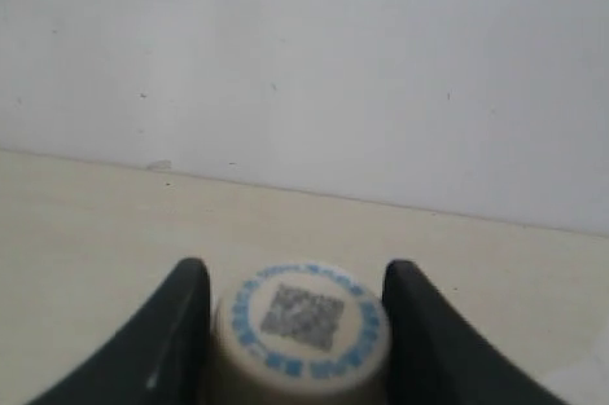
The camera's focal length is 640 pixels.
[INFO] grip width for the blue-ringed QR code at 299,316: 0.4 inches.
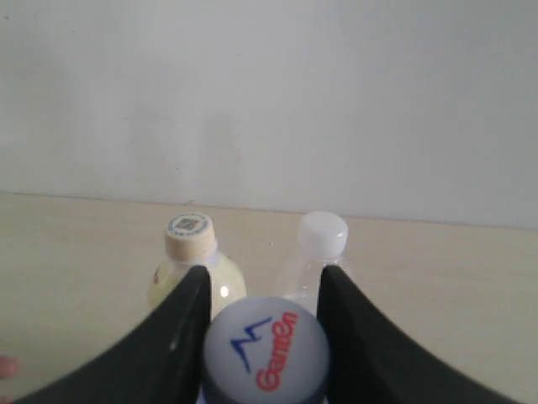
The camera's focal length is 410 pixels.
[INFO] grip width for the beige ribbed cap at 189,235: 1.1 inches.
